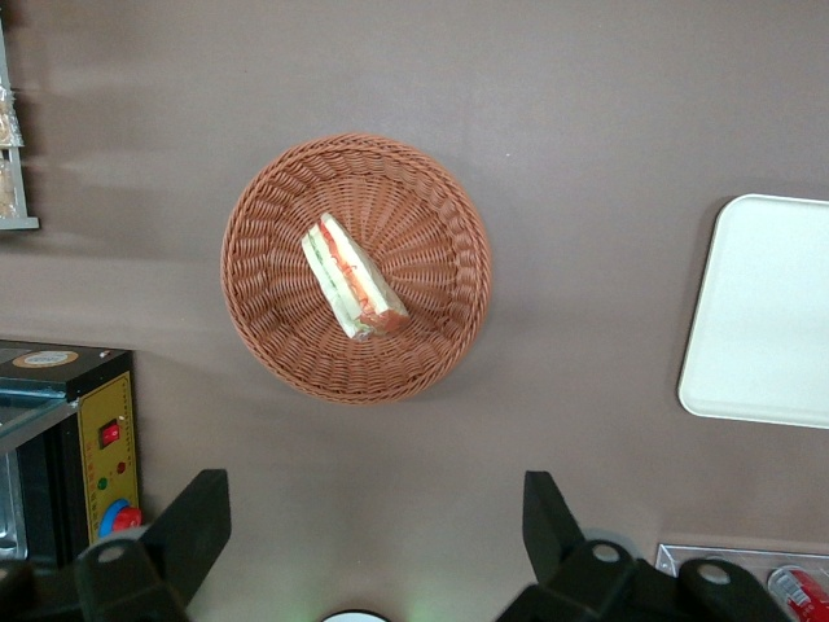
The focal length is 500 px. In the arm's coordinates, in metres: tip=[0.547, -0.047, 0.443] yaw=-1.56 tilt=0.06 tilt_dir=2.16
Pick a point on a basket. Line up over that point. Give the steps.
Basket: at (393, 197)
Going straight down, the gripper lands at: (422, 290)
Gap right in the picture ≈ -0.032 m
Gap up in the picture ≈ 0.105 m
Picture right, in the arm's axes = (cos(yaw), sin(yaw)) = (cos(-1.56), sin(-1.56)) = (0.011, -1.000)
Picture up, in the arm's axes = (-sin(yaw), cos(yaw)) = (1.000, 0.011)
Move = gap right * picture right + gap up * picture up = -0.032 * (0.011, -1.000) + 0.105 * (1.000, 0.011) = (0.105, 0.033) m
Goal = tip + move = (0.547, -0.047) + (0.105, 0.033) = (0.652, -0.014) m
Length of the move = sqrt(0.105^2 + 0.033^2) = 0.110 m
Lined up already (within 0.02 m)? 0.110 >= 0.02, so no
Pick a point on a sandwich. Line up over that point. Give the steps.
Sandwich: at (367, 307)
Going straight down, the gripper lands at: (422, 290)
Gap right in the picture ≈ -0.049 m
Gap up in the picture ≈ 0.000 m
Picture right, in the arm's axes = (cos(yaw), sin(yaw)) = (cos(-1.56), sin(-1.56)) = (0.011, -1.000)
Picture up, in the arm's axes = (-sin(yaw), cos(yaw)) = (1.000, 0.011)
Move = gap right * picture right + gap up * picture up = -0.049 * (0.011, -1.000) + 0.000 * (1.000, 0.011) = (-0.001, 0.049) m
Goal = tip + move = (0.547, -0.047) + (-0.001, 0.049) = (0.546, 0.002) m
Length of the move = sqrt((-0.001)^2 + 0.049^2) = 0.049 m
Lined up already (within 0.02 m)? 0.049 >= 0.02, so no
